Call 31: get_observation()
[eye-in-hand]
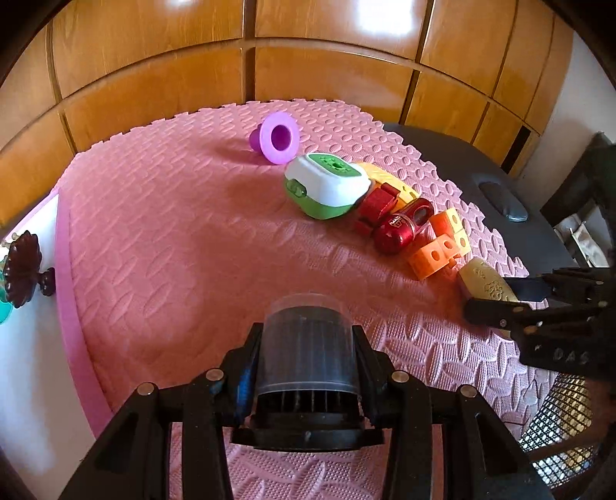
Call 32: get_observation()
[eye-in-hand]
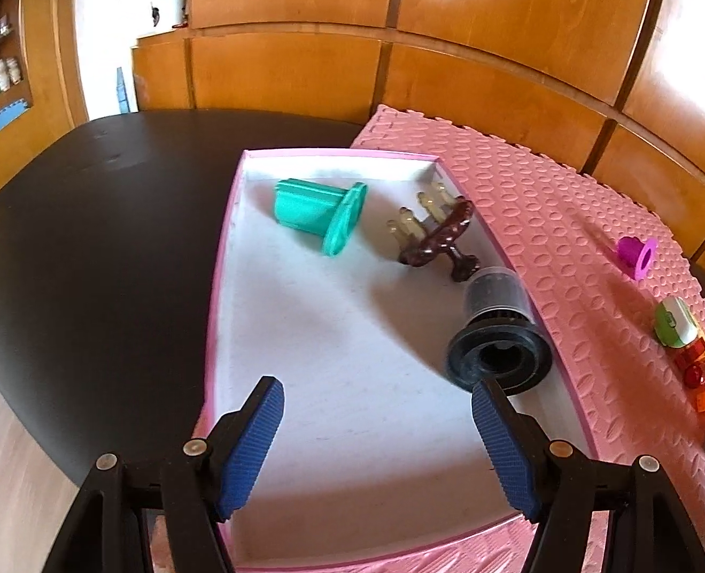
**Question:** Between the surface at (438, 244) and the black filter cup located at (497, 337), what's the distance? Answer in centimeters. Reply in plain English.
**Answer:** Best guess: 7.0 cm.

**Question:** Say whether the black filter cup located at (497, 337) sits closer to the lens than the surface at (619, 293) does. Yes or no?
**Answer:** yes

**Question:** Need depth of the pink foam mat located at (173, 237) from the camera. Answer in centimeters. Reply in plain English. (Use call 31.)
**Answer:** About 16.1 cm from the camera.

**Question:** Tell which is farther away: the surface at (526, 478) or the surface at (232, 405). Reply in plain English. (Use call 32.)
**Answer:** Looks like the surface at (232, 405).

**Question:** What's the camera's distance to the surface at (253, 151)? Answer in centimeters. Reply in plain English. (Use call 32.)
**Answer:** 26.5 cm or so.

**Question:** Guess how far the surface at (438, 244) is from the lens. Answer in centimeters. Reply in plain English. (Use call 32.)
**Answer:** Close to 19.3 cm.

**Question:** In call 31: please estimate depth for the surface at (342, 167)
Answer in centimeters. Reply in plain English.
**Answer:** Roughly 16.0 cm.

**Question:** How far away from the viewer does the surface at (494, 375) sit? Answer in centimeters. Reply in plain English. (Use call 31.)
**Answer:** About 11.9 cm from the camera.

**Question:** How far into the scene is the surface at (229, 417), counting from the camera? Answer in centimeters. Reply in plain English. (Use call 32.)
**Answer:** The depth is 8.8 cm.

